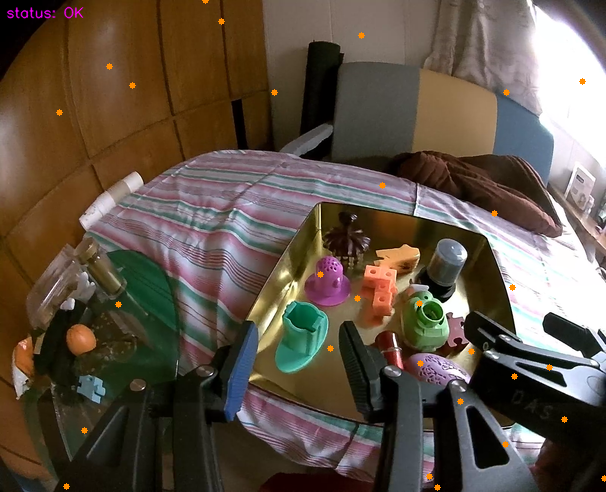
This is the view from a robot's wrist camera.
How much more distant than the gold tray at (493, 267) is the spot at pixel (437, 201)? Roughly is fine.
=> 0.20 meters.
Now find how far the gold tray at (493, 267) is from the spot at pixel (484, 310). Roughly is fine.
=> 0.06 meters.
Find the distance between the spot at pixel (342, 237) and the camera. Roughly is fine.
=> 0.30 meters.
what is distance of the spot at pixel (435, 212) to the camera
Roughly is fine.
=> 0.40 meters.
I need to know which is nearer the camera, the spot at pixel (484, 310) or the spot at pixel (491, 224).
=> The spot at pixel (484, 310).
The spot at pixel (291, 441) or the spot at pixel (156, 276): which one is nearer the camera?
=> The spot at pixel (291, 441).
